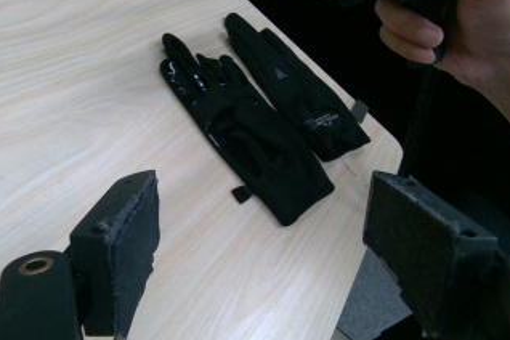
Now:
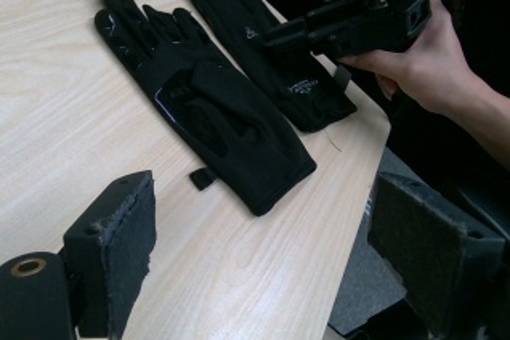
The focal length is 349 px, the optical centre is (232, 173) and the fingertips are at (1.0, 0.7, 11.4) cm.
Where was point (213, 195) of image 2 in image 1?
[250, 208]
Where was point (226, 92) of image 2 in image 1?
[261, 124]
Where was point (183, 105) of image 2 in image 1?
[227, 135]
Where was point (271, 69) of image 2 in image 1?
[298, 105]
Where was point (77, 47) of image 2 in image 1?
[147, 88]
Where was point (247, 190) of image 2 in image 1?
[277, 204]
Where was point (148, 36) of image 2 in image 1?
[200, 79]
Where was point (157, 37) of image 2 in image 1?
[207, 80]
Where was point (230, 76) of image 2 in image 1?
[264, 111]
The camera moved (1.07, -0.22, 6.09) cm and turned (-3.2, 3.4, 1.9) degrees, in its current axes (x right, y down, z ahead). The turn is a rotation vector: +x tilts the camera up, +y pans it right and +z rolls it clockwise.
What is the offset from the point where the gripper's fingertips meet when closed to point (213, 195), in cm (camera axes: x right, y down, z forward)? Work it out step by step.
In image 1: (250, 208)
Lens distortion: small
Without the rotation = (250, 208) rotated by (3.2, -3.4, -1.9) degrees = (230, 188)
Shift in x = 230 - 213 = 17 px
Pixels from centre = 230 - 232 = -2 px
Depth = (focal length × move right - pixels from centre × move ahead) / shift = (349 × 1.07 - (-2) × 6.09) / 17 = (373.43 - (-12.18)) / 17 = 385.61 / 17 = 22.7 cm
Right of the camera = (x - centre x) × depth / focal length = (213 - 232) × 22.7 / 349 = -1.2 cm
Down from the camera = (y - centre y) × depth / focal length = (195 - 173) × 22.7 / 349 = 1.4 cm
From the fingertips = (right, down, depth) - fingertips = (-1.2, 1.4, 22.7) - (1.0, 0.7, 11.4) = (-2.2, 0.7, 11.3) cm
Between the fingers? no
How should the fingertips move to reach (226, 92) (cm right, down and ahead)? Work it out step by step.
In image 1: (261, 124)
Lens distortion: small
Without the rotation = (261, 124) rotated by (3.2, -3.4, -1.9) degrees = (238, 104)
Shift in x = 238 - 226 = 12 px
Pixels from centre = 238 - 232 = 6 px
Depth = (focal length × move right - pixels from centre × move ahead) / shift = (349 × 1.07 - 6 × 6.09) / 12 = (373.43 - 36.54) / 12 = 336.89 / 12 = 28.1 cm
Right of the camera = (x - centre x) × depth / focal length = (226 - 232) × 28.1 / 349 = -0.5 cm
Down from the camera = (y - centre y) × depth / focal length = (92 - 173) × 28.1 / 349 = -6.5 cm
From the fingertips = (right, down, depth) - fingertips = (-0.5, -6.5, 28.1) - (1.0, 0.7, 11.4) = (-1.5, -7.2, 16.7) cm
Between the fingers? no
